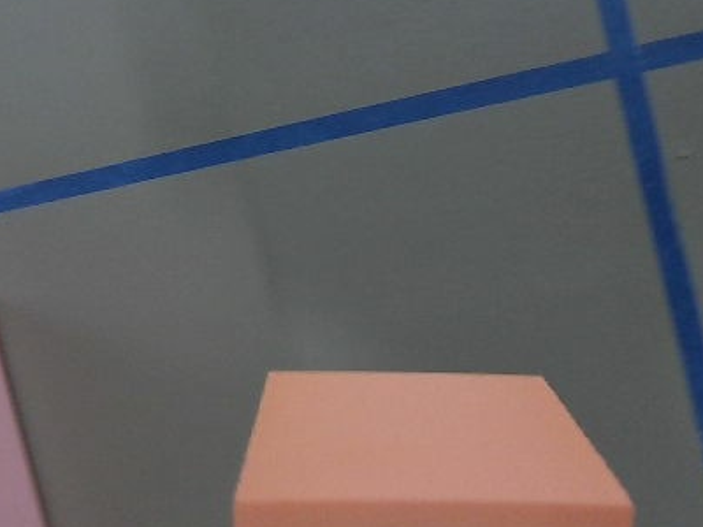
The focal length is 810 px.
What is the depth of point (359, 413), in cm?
13.5
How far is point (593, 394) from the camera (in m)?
0.299
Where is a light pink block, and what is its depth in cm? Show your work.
Location: (396, 490)
Edges: (238, 489), (623, 489)
Apparent span = 623 − 238 = 385 px
Actual span ≈ 5.4 cm
Distance from the camera = focal length × actual span / apparent span = 810 × 5.4 / 385 = 11.4 cm
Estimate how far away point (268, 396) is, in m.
0.142
